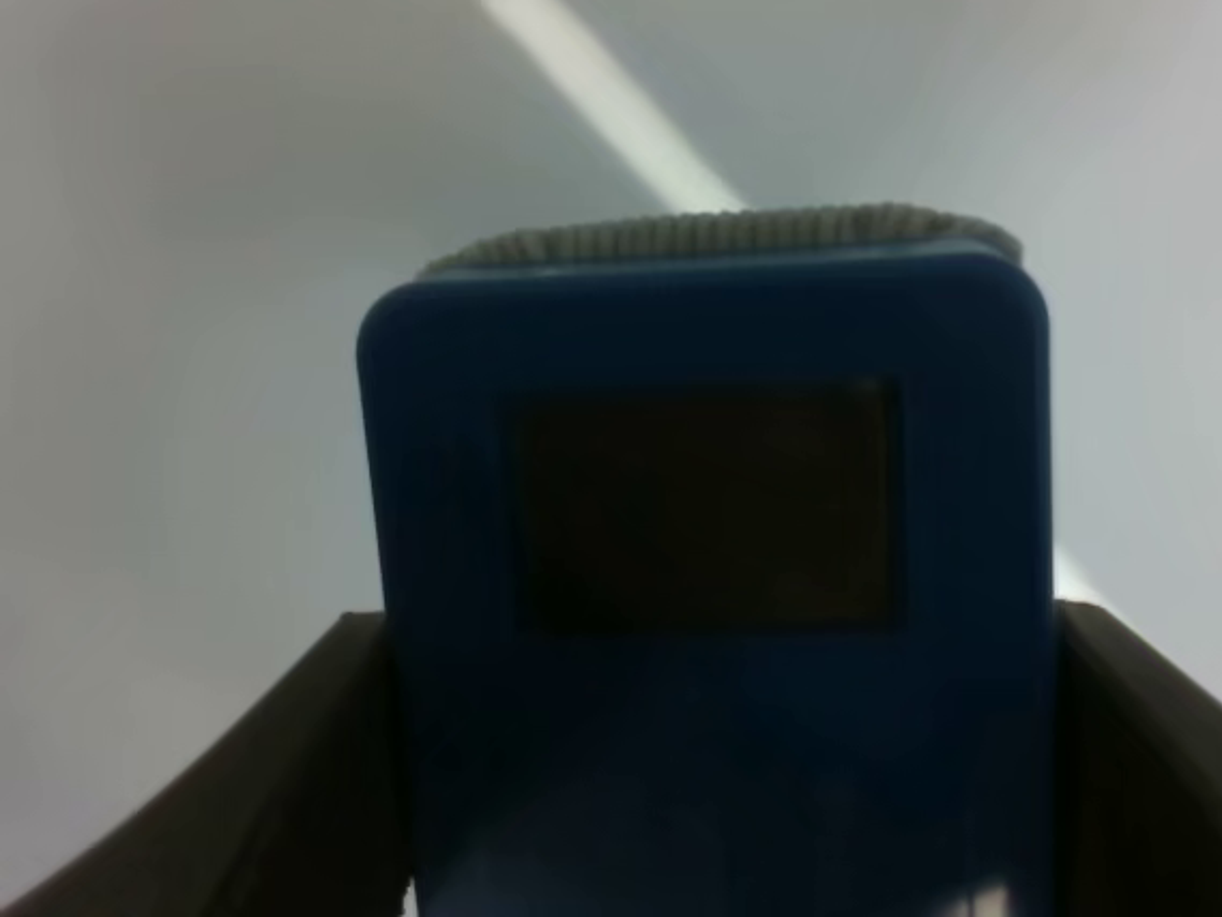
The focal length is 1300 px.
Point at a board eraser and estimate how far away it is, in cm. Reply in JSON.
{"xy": [709, 531], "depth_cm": 10.1}
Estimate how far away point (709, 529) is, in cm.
10.1
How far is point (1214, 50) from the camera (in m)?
0.199
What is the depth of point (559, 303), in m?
0.099
